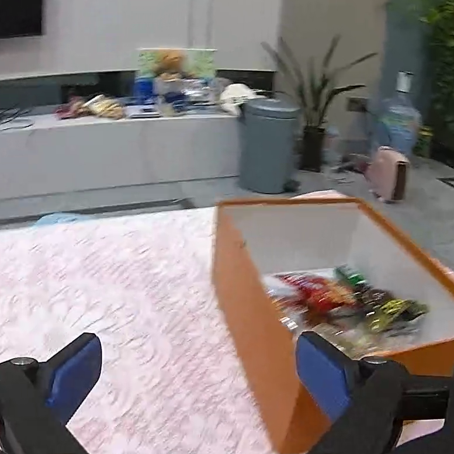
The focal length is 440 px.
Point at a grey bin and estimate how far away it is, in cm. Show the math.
Position in the image: (269, 121)
Endpoints: (240, 143), (293, 148)
Span in the image = sqrt((293 - 240)^2 + (148 - 143)^2) = 53 px
Actual span ≈ 24.2 cm
Depth = focal length * actual span / span in the image = 440 * 24.2 / 53 = 200.9 cm
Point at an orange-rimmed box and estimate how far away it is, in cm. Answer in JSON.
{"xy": [262, 238], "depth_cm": 57.8}
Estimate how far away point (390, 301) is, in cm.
46.6
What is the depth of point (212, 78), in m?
2.106
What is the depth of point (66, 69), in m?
1.879
